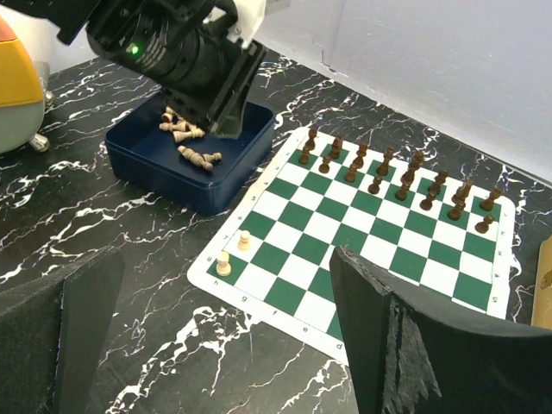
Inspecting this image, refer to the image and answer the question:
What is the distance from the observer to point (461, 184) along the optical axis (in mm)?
568

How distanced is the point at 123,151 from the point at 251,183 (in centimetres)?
17.8

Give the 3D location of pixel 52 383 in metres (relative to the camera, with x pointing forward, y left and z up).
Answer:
(0.090, 0.057, -0.045)

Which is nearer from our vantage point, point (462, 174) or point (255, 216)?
point (255, 216)

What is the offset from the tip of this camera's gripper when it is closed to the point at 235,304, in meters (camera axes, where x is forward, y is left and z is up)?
(0.257, 0.024, -0.088)

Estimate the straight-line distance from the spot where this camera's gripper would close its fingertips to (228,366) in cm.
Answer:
25.7

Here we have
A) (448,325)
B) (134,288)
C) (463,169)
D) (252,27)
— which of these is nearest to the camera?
(448,325)

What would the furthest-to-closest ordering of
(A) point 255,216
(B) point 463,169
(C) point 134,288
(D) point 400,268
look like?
(B) point 463,169
(A) point 255,216
(D) point 400,268
(C) point 134,288

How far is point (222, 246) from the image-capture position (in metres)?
0.45

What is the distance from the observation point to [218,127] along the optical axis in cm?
36.5

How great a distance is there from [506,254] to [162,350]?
1.406 ft

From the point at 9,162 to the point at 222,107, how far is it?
37.7 cm

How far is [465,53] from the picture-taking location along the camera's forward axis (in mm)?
588

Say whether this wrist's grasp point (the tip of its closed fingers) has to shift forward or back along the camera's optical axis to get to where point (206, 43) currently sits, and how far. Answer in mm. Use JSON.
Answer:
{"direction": "forward", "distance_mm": 163}

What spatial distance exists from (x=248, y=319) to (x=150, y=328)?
0.10 metres

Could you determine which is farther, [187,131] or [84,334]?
[187,131]

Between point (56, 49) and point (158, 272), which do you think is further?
point (56, 49)

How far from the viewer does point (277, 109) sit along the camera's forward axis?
2.153 ft

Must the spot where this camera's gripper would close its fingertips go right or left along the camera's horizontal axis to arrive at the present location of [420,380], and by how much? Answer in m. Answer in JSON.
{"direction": "right", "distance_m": 0.050}

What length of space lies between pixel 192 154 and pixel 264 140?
106 mm

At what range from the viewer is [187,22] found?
0.27m

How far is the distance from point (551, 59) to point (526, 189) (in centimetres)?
17.6

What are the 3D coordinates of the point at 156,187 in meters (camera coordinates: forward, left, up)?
(0.492, 0.161, 0.026)

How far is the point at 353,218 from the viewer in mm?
503

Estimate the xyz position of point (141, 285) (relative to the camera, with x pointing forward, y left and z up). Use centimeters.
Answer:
(41.0, 15.2, -8.8)

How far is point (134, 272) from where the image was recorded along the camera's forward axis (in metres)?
0.42

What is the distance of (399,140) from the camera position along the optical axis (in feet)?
2.06
